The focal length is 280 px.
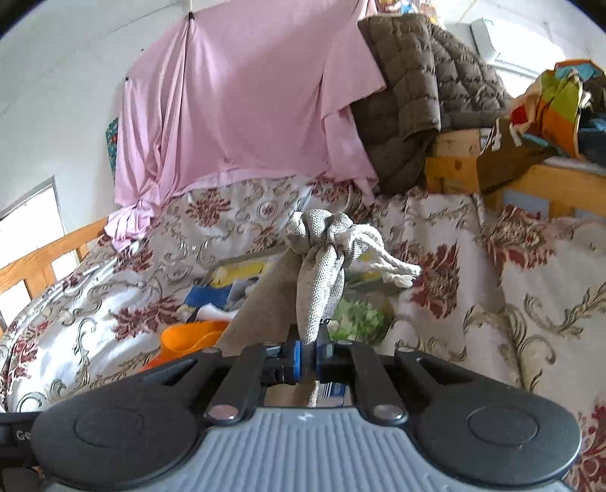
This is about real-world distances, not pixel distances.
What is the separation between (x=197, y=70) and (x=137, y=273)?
949 millimetres

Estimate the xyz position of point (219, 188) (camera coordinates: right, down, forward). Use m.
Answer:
(-0.282, -0.245, 0.861)

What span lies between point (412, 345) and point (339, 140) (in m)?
0.722

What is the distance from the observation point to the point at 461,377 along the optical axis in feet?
0.218

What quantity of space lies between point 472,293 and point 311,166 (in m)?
0.951

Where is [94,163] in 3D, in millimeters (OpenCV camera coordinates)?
(-1129, -536, 1110)

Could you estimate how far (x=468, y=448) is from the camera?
3.9 cm

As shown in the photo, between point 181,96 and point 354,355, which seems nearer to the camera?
point 354,355

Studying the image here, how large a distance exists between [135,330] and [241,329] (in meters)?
0.365

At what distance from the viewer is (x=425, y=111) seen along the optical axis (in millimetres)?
594

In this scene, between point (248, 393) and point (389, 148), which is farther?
point (389, 148)

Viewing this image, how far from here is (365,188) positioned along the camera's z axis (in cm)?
80.5

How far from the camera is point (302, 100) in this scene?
3.390 feet

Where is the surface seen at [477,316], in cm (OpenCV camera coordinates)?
(17.5, 5.4, 24.7)

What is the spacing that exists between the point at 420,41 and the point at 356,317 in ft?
2.677

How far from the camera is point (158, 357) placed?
302mm

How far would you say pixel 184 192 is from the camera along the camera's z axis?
89.7 centimetres

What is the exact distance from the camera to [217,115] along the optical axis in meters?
1.017

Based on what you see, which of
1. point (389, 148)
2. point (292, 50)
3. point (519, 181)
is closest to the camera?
point (519, 181)

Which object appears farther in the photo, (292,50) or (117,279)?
(292,50)

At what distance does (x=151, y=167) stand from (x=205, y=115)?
13.59 inches

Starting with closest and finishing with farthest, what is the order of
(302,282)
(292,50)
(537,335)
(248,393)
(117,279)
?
(248,393) → (302,282) → (537,335) → (117,279) → (292,50)

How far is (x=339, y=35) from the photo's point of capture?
2.679ft
